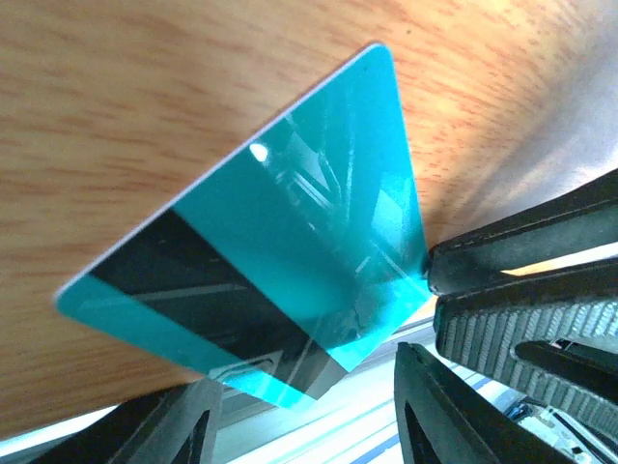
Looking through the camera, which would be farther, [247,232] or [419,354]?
[419,354]

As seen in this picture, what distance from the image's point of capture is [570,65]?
0.082m

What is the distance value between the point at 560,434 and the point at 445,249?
0.685 meters

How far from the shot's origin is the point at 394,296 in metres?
0.101

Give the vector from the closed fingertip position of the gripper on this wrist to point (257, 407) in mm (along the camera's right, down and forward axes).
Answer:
(-14, 17, 12)

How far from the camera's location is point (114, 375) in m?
0.058

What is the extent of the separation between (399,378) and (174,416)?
0.181ft

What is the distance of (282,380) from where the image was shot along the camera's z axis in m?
0.092

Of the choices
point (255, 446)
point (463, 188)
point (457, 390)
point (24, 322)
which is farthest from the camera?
point (255, 446)

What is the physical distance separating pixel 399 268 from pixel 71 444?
72 millimetres

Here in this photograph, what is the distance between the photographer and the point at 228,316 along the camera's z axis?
0.214 feet

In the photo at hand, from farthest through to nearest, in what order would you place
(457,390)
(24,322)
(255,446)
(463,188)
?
1. (255,446)
2. (463,188)
3. (457,390)
4. (24,322)

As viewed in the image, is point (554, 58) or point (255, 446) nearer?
point (554, 58)

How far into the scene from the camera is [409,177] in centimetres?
7.2

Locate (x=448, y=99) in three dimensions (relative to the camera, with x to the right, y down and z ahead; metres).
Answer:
(0.025, -0.022, 0.065)

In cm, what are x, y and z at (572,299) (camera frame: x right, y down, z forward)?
(4.8, 1.3, 6.8)

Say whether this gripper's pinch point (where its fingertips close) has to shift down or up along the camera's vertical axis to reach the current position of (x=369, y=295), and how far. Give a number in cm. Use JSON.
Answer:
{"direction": "up", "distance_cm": 1.8}

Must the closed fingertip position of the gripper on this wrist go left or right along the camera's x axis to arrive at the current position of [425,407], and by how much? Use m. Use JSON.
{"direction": "right", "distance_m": 0.023}

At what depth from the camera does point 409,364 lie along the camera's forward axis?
0.282 ft

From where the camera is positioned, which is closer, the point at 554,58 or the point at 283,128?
the point at 283,128

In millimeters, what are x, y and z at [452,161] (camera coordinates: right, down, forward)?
(30, -14, 77)

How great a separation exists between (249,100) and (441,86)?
35 mm

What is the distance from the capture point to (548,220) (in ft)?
0.283

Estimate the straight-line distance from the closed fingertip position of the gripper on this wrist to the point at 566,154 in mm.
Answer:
97

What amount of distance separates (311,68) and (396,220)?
0.135 feet

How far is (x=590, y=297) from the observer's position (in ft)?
0.217

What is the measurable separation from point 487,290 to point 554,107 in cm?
4.8
